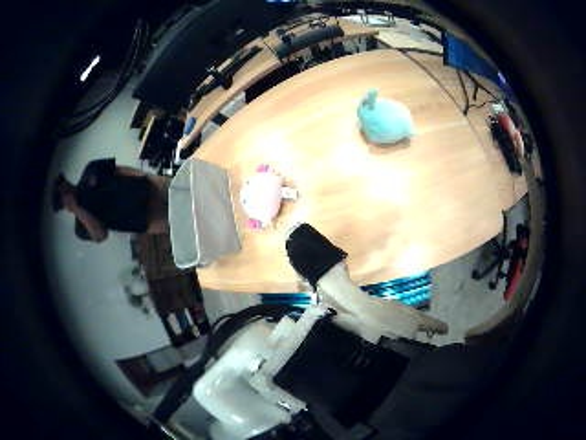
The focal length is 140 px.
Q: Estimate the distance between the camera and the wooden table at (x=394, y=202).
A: approximately 26.7 centimeters
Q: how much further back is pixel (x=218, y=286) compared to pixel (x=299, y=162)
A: approximately 15.1 centimeters
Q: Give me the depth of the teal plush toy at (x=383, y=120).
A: approximately 20.2 centimeters
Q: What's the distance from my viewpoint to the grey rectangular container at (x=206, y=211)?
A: approximately 37.2 centimeters
